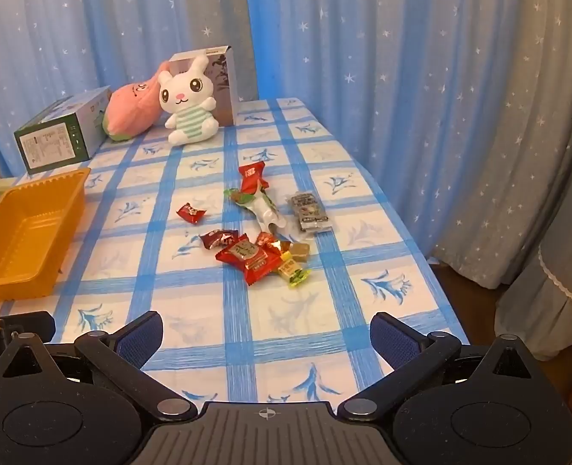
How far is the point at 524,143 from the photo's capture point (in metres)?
0.862

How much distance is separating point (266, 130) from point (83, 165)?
446 mm

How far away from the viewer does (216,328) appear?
1.070ft

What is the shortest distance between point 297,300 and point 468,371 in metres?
0.280

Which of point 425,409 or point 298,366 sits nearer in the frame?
point 425,409

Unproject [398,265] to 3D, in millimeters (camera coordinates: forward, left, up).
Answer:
(384, -142, -41)

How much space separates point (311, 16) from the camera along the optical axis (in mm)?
734

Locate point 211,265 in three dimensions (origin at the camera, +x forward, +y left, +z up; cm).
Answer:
(39.7, 9.4, -4.2)

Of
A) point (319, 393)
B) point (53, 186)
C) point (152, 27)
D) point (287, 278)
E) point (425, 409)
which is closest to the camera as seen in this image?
point (425, 409)

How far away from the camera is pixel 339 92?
87.2cm

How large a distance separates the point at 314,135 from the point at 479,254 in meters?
1.001

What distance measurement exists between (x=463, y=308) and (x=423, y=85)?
3.059ft

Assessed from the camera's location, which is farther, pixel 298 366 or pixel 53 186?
pixel 53 186

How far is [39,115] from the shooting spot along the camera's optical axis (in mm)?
629

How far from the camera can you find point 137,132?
0.714 m

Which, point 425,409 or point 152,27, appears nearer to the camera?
point 425,409

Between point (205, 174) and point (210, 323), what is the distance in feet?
1.033

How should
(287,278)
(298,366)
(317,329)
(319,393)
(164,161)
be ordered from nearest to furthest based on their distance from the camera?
(319,393), (298,366), (317,329), (287,278), (164,161)

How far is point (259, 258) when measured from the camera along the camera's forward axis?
0.370 metres

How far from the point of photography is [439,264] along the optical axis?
4.562ft

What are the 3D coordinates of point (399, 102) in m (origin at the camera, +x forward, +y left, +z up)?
(0.844, -0.336, 0.380)

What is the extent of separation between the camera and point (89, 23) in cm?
73.9

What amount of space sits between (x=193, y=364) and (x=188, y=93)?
53.4cm
